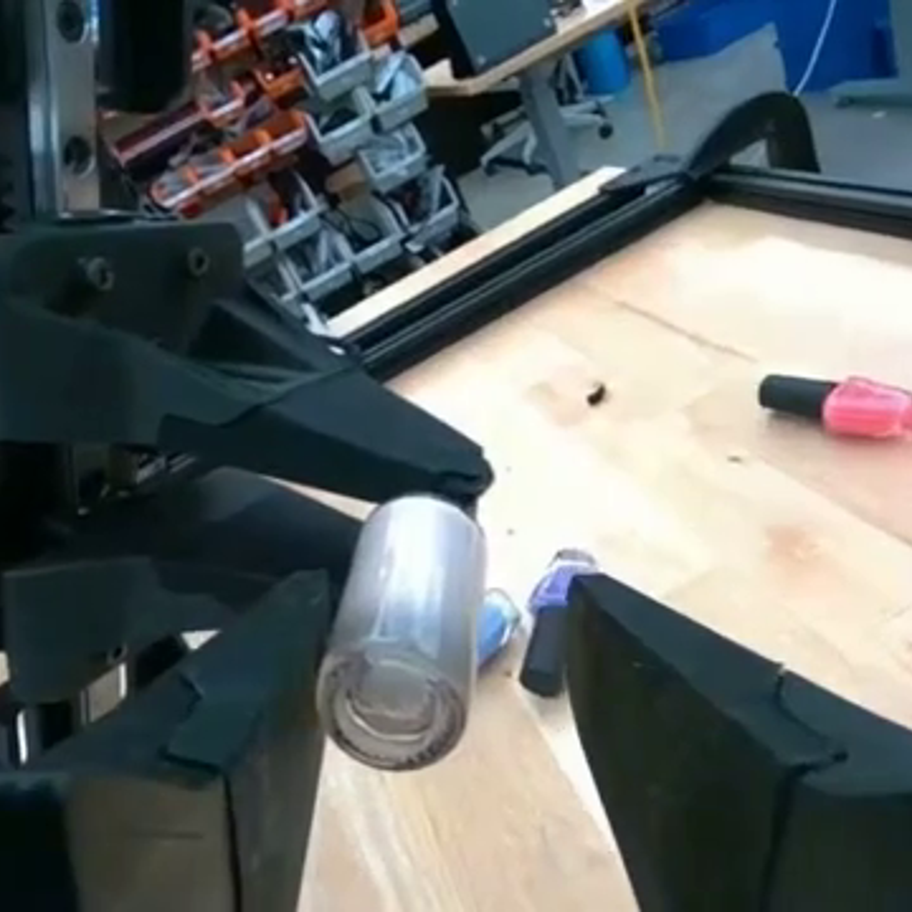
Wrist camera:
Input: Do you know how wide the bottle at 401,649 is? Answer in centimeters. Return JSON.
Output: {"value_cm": 1.7}
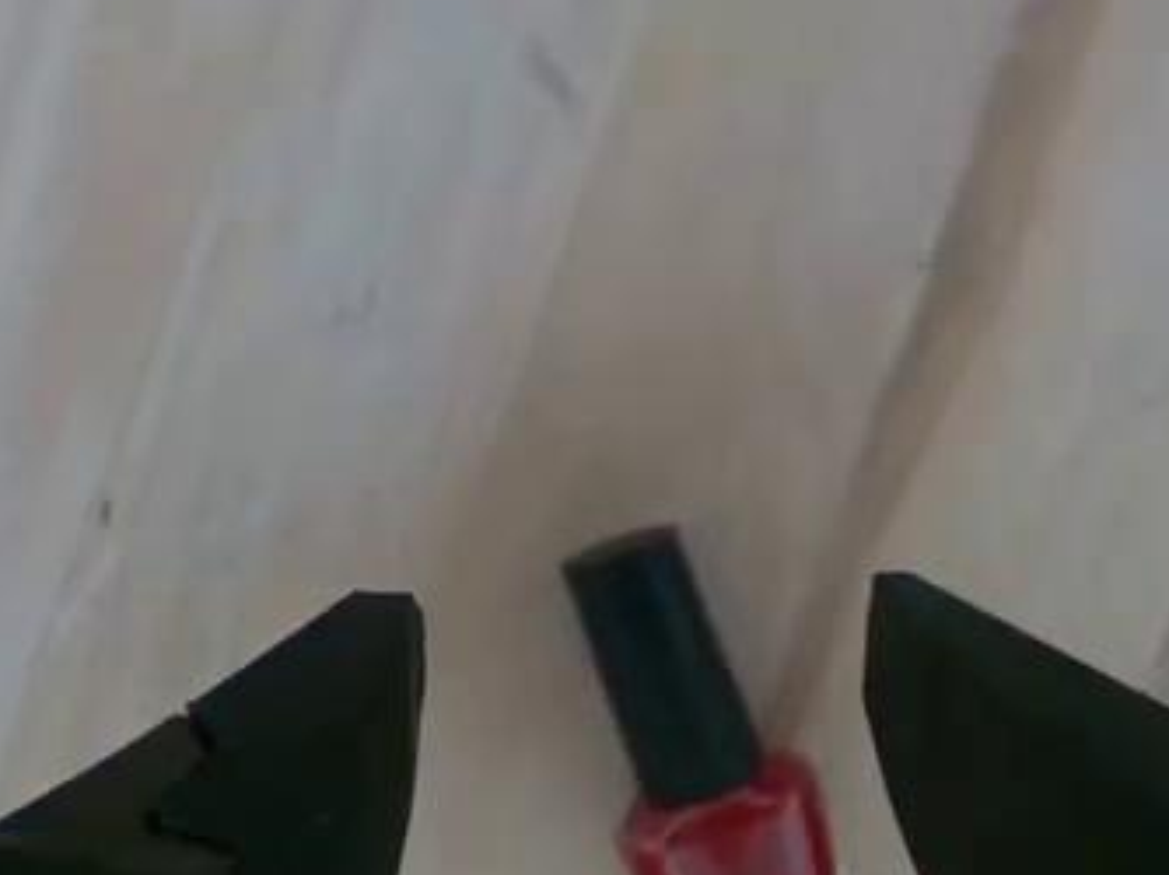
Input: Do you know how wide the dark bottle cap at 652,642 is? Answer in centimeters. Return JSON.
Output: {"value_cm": 1.5}
